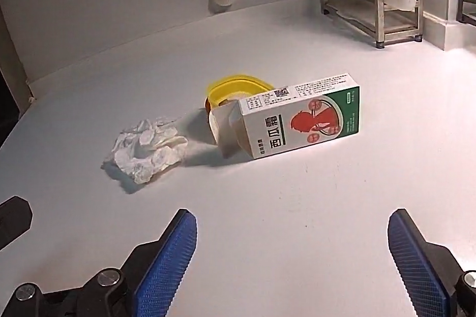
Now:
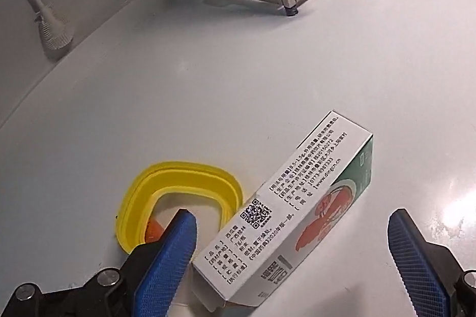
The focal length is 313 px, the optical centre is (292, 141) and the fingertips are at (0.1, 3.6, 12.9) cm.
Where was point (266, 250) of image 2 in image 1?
[275, 105]
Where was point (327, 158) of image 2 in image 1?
[329, 85]
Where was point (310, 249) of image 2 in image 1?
[302, 142]
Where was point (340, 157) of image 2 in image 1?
[336, 86]
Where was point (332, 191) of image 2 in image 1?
[322, 101]
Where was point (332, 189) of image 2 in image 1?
[323, 99]
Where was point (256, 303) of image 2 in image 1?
[255, 153]
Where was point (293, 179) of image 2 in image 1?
[308, 87]
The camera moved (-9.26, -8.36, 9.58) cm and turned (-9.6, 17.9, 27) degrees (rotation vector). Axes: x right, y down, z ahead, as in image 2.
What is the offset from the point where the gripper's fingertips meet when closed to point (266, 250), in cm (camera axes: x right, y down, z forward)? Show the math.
Match in image 1: (275, 105)
Lens distortion: small
With the camera's turn undone = (275, 105) rotated by (9.6, -17.9, -27) degrees = (143, 85)
Shift in y = 85 - 250 = -165 px
Pixels from centre = 85 - 141 = -56 px
Depth = (focal length * move down - pixels from centre * move ahead) / shift = (313 * (-8.36) - (-56) * 9.58) / (-165) = (-2616.68 - (-536.48)) / (-165) = -2080.2 / (-165) = 12.6 cm
Right of the camera: about -1.1 cm
Down from the camera: about 4.6 cm
Offset = (right, down, depth) - fingertips = (-1.1, 4.6, 12.6) - (0.1, 3.6, 12.9) = (-1.2, 1.0, -0.3) cm
Would closing now pinch that exact spot? yes
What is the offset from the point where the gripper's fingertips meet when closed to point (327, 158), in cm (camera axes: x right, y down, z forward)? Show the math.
Match in image 1: (329, 85)
Lens distortion: small
With the camera's turn undone = (329, 85) rotated by (9.6, -17.9, -27) degrees = (188, 40)
Shift in x = 188 - 327 = -139 px
Pixels from centre = 188 - 292 = -104 px
Depth = (focal length * move right - pixels from centre * move ahead) / shift = (313 * (-9.26) - (-104) * 9.58) / (-139) = (-2898.38 - (-996.32)) / (-139) = -1902.06 / (-139) = 13.7 cm
Right of the camera = (x - centre x) * depth / focal length = (327 - 292) * 13.7 / 313 = 1.5 cm
Down from the camera = (y - centre y) * depth / focal length = (158 - 141) * 13.7 / 313 = 0.7 cm
Offset = (right, down, depth) - fingertips = (1.5, 0.7, 13.7) - (0.1, 3.6, 12.9) = (1.4, -2.9, 0.8) cm
Would closing now pinch that exact spot? no
